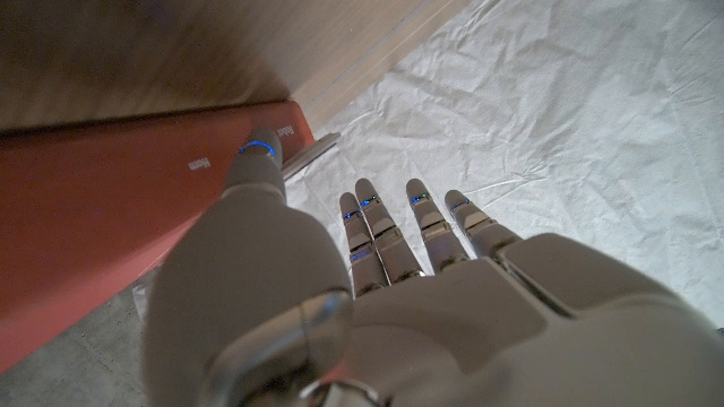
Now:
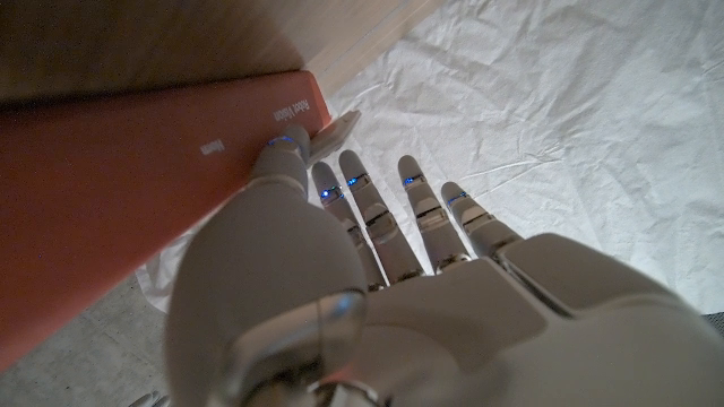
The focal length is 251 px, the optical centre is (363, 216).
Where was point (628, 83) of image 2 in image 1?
[601, 105]
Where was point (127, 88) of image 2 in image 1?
[129, 116]
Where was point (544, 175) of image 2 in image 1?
[532, 193]
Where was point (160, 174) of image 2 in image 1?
[151, 183]
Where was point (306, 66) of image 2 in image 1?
[291, 96]
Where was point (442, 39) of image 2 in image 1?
[427, 70]
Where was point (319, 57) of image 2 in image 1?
[304, 88]
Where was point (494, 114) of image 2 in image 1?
[479, 137]
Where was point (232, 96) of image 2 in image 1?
[219, 122]
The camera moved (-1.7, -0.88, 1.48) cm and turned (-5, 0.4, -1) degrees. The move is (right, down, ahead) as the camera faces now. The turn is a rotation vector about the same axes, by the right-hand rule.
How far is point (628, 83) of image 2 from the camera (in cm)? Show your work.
In image 1: (601, 105)
Lens distortion: small, but non-square pixels can throw off triangulation
Depth by eye ≈ 41.7 cm
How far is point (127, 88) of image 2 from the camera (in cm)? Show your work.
In image 1: (129, 116)
Lens distortion: small, but non-square pixels can throw off triangulation
Depth by eye ≈ 7.3 cm
